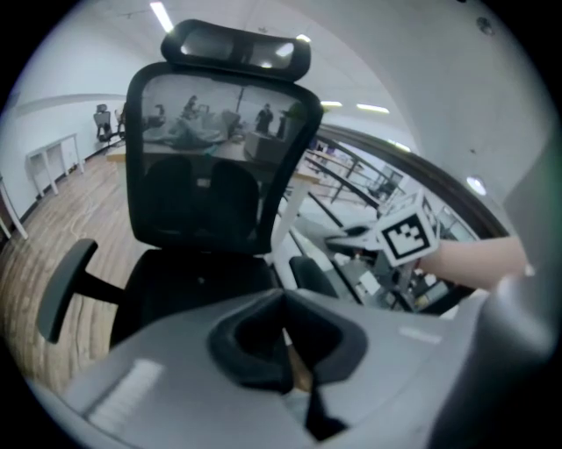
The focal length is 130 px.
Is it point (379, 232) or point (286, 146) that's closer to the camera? point (379, 232)
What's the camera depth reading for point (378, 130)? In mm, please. approximately 3276 mm
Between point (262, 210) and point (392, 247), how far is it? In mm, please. approximately 322 mm
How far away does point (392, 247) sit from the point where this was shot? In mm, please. approximately 135 mm
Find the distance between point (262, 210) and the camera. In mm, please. approximately 381 mm
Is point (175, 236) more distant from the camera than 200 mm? yes
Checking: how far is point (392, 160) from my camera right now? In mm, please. approximately 355 mm
